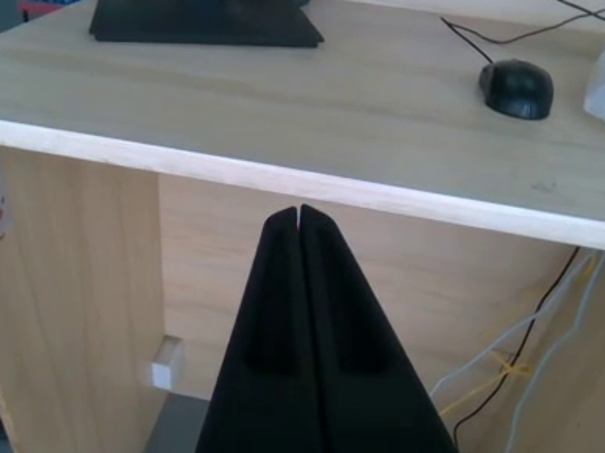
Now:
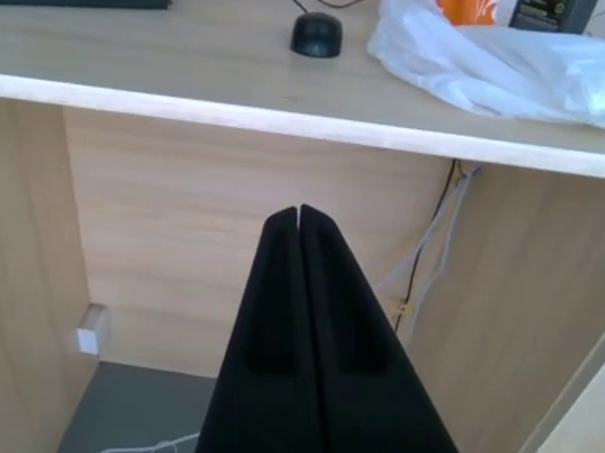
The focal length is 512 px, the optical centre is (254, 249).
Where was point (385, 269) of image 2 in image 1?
[494, 318]
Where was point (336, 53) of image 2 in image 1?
[546, 114]
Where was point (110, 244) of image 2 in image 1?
[194, 277]
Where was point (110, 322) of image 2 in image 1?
[184, 356]
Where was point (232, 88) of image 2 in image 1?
[458, 169]
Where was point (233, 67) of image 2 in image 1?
[443, 136]
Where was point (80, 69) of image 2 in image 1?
[267, 138]
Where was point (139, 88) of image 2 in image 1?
[350, 169]
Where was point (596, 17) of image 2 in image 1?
out of view
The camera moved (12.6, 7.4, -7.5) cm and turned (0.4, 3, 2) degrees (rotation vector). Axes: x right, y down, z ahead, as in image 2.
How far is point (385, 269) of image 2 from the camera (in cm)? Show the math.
Same point in image 1: (494, 318)
Lens distortion: small
Without the rotation = (494, 318) rotated by (-0.4, -3, -2) degrees = (465, 312)
Parallax in x = 465 - 385 = 80 px
Pixels from centre = 465 - 254 = 211 px
Depth = (focal length * move right - pixels from centre * move ahead) / parallax = (512 * 12.6 - 211 * (-7.5)) / 80 = (6451.2 - (-1582.5)) / 80 = 8033.7 / 80 = 100.4 cm
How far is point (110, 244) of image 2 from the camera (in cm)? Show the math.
Same point in image 1: (194, 277)
Lens distortion: small
Without the rotation = (194, 277) rotated by (-0.4, -3, -2) degrees = (168, 283)
Parallax in x = 168 - 110 = 58 px
Pixels from centre = 168 - 254 = -86 px
Depth = (focal length * move right - pixels from centre * move ahead) / parallax = (512 * 12.6 - (-86) * (-7.5)) / 58 = (6451.2 - 645) / 58 = 5806.2 / 58 = 100.1 cm
